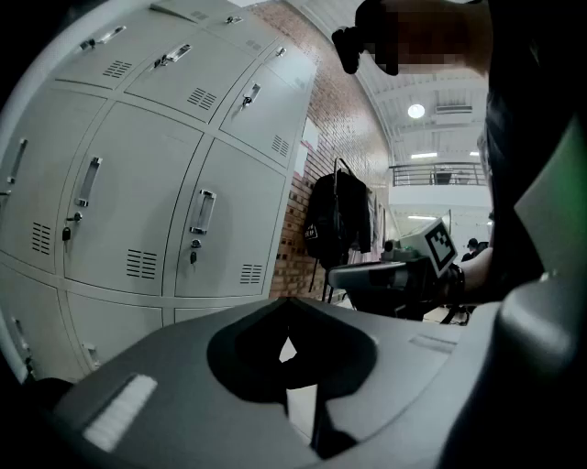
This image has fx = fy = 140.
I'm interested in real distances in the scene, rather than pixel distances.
pixel x=187, y=216 / pixel x=309, y=159 distance: 1.2 meters
pixel x=315, y=143 / pixel x=393, y=119 distance: 4.2 meters
pixel x=341, y=222 / pixel x=304, y=252 distance: 0.5 meters
pixel x=309, y=159 depth estimate: 1.2 meters
